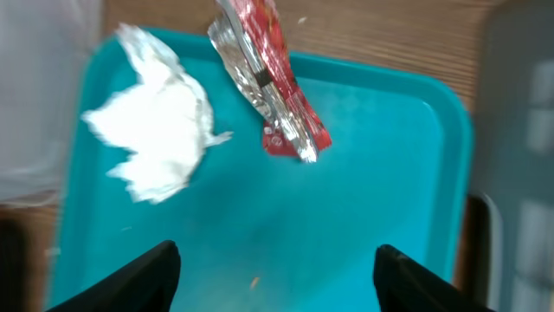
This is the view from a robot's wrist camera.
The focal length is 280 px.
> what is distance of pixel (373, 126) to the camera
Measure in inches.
9.3
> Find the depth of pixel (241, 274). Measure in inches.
9.0
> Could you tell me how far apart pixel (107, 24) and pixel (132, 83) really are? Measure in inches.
2.1
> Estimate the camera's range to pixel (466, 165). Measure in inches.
9.1
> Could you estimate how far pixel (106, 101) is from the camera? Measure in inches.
8.5
